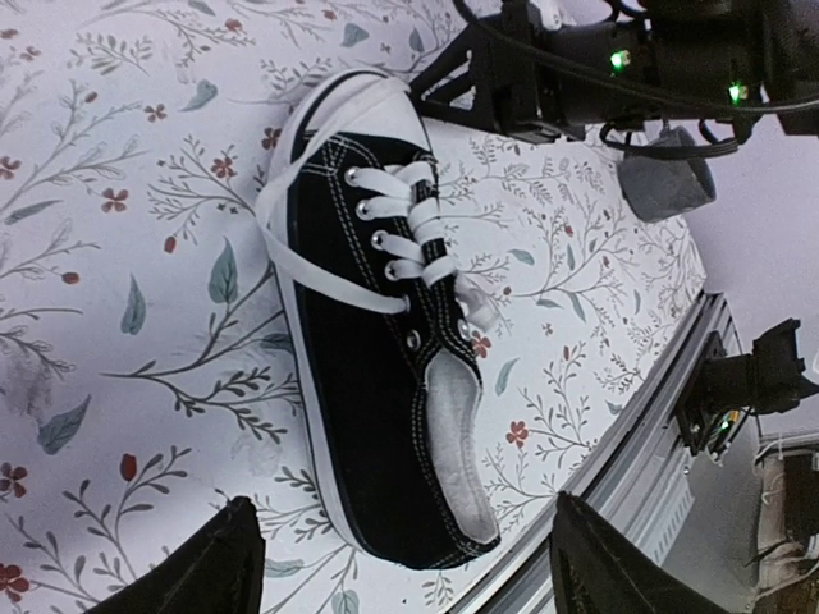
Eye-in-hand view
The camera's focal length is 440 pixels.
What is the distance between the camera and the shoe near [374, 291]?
about 0.195 meters
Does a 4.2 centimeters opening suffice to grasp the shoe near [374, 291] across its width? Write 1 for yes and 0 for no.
0
